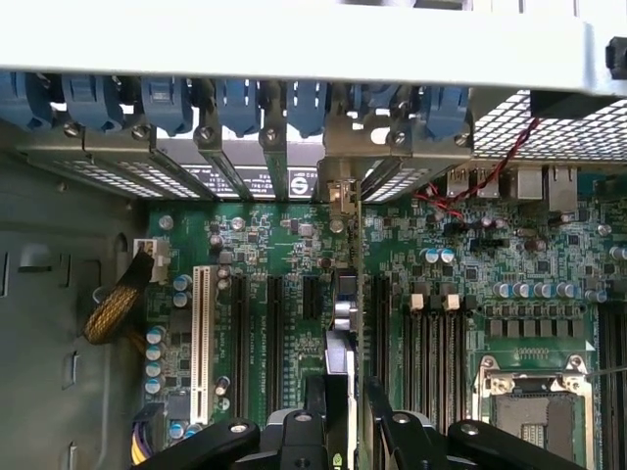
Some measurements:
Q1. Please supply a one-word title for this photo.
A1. Hardware

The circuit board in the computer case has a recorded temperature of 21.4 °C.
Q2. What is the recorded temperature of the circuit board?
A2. 21.4 °C

Q3. I want the depth gap: how far behind the point located at 339,377 is pixel 159,301 in m?
A3. roughly 0.099 meters

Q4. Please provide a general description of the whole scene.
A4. The photo looks down into an open metal computer case containing a circuit board with slots, connectors and small components. A black gripper reaches in from the bottom edge around a narrow upright card, and a row of clips runs along the top of the case.

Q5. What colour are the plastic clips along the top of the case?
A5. The plastic clips are blue.

